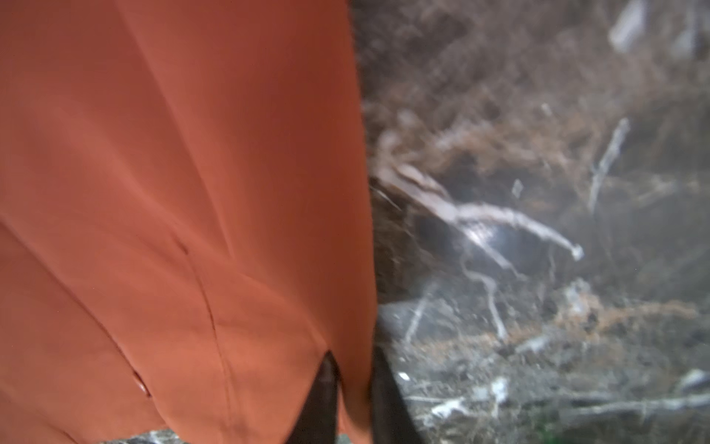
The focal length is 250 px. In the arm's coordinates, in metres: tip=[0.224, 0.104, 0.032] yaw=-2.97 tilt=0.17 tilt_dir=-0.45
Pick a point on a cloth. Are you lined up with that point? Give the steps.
Cloth: at (188, 276)
Spot straight below the gripper: (354, 363)
Offset right in the picture ≈ -0.075 m
Offset up in the picture ≈ 0.021 m
Picture right, in the arm's axes = (cos(yaw), sin(yaw)) = (cos(-2.97), sin(-2.97)) = (-0.985, -0.171)
Picture up, in the arm's axes = (-sin(yaw), cos(yaw)) = (0.171, -0.985)
Move = offset right · picture right + offset up · picture up = -0.075 · (-0.985, -0.171) + 0.021 · (0.171, -0.985) = (0.077, -0.008) m
Goal = tip + move = (0.224, 0.104) + (0.077, -0.008) = (0.301, 0.096) m
Length of the move = √(0.077² + (-0.008)²) = 0.077 m
Lined up (within 0.02 m)? 0.077 ≥ 0.02, so no
